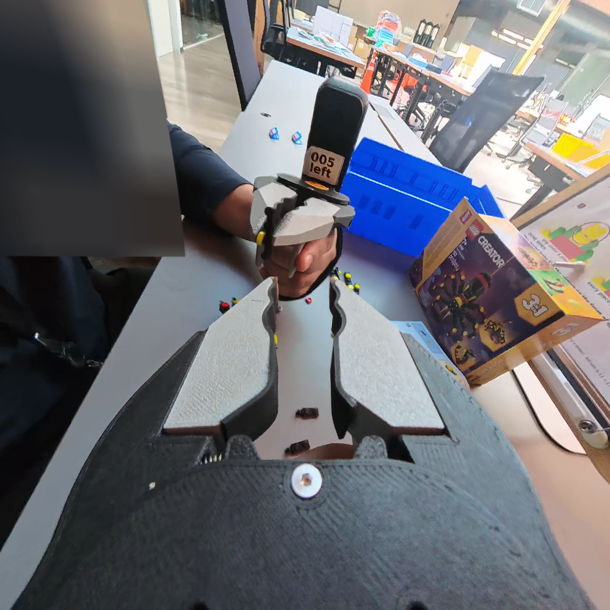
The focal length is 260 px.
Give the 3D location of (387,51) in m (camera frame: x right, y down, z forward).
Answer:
(1.388, -4.261, 4.309)

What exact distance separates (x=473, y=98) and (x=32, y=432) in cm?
208.3

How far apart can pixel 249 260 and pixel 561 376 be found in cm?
38.1

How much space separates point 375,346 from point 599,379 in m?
0.316

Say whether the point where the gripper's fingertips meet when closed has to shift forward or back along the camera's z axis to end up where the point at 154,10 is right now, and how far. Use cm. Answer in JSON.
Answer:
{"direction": "forward", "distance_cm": 311.3}

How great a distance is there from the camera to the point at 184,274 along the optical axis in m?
0.320

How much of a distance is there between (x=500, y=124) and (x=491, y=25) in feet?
20.304

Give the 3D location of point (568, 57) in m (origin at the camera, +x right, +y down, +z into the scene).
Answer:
(4.772, -4.485, 4.635)

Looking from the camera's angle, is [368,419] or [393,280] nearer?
[368,419]

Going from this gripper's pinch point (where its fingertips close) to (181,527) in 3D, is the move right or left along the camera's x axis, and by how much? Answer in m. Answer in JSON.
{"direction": "left", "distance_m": 0.021}

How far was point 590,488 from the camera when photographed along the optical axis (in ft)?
0.896

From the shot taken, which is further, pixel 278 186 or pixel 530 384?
pixel 530 384

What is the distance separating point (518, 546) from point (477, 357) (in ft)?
0.970

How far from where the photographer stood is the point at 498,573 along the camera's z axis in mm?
39

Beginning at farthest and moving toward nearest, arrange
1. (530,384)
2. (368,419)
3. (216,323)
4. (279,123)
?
1. (279,123)
2. (530,384)
3. (216,323)
4. (368,419)

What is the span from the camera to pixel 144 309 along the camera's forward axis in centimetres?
27.7

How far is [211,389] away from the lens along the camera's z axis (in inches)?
2.83

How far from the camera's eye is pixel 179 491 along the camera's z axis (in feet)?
0.158

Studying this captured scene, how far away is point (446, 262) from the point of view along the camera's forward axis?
0.354 m

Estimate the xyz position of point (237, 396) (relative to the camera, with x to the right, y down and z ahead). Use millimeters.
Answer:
(-19, 25, 71)

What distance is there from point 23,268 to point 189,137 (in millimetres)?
251

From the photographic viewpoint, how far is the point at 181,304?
0.292 m

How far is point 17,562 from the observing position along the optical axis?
0.152 m

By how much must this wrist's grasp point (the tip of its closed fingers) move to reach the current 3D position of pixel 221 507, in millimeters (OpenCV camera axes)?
(-15, 50, -107)

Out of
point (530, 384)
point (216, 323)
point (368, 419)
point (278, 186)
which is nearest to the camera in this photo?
point (368, 419)

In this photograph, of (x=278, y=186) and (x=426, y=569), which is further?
(x=278, y=186)

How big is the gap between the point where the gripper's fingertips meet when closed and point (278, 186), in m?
0.108
